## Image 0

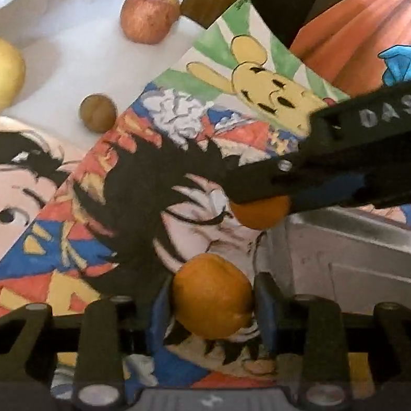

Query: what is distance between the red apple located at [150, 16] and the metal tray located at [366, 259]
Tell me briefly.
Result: Straight line: 32.6 centimeters.
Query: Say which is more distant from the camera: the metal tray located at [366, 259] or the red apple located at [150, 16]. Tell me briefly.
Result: The red apple, by depth.
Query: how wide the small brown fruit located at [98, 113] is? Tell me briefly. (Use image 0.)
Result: It measures about 2.6 centimeters.
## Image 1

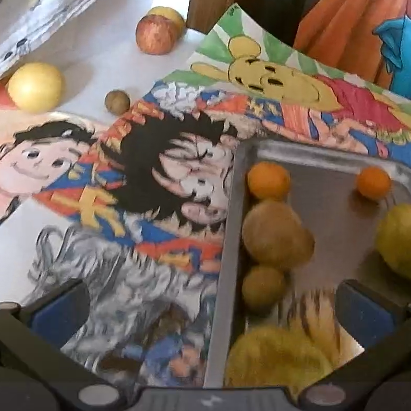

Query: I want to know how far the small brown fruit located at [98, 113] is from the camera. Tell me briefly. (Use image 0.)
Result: About 25.7 centimeters from the camera.
